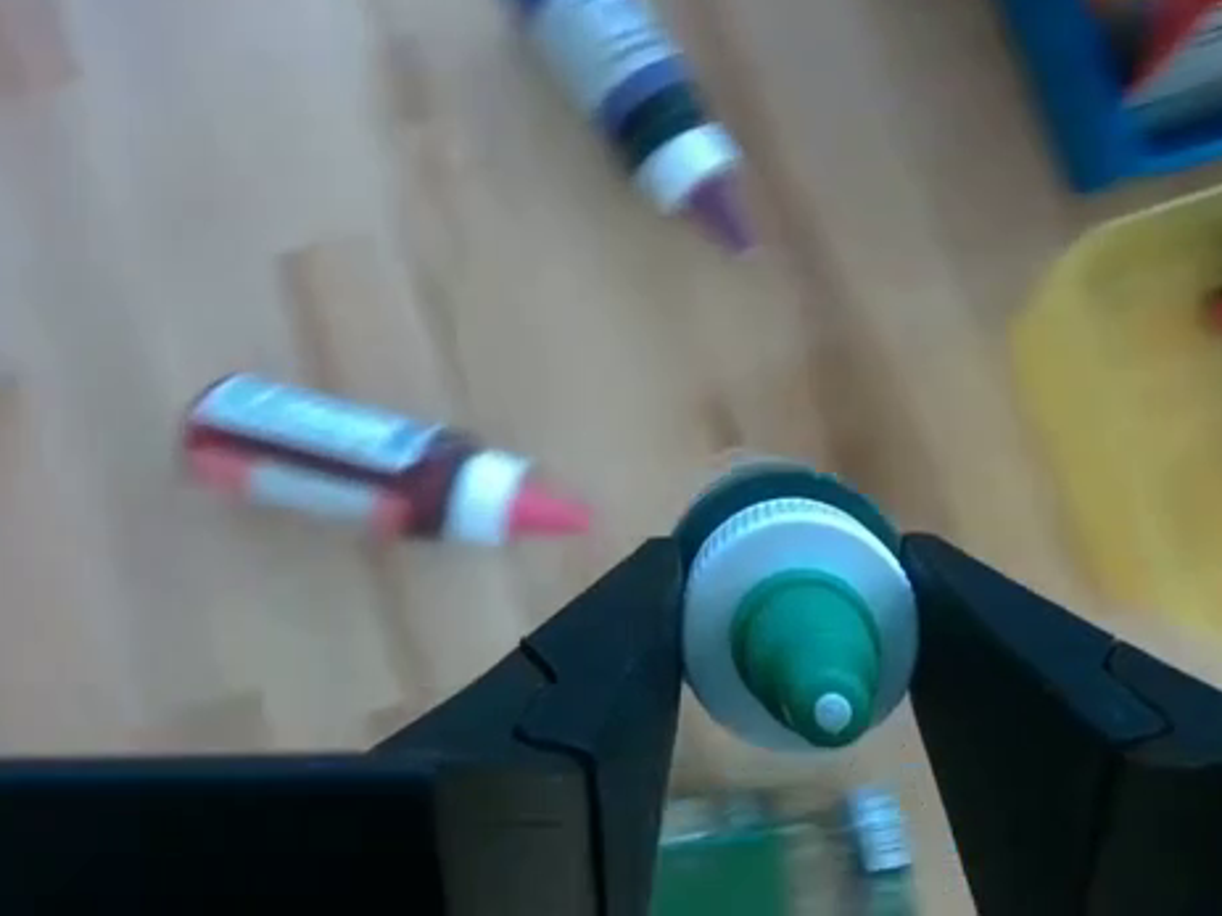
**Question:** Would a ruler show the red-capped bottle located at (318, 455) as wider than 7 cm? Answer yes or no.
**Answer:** no

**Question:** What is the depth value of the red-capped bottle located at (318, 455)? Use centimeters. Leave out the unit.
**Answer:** 24.9

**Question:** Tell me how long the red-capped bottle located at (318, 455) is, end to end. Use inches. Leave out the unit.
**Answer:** 4.7

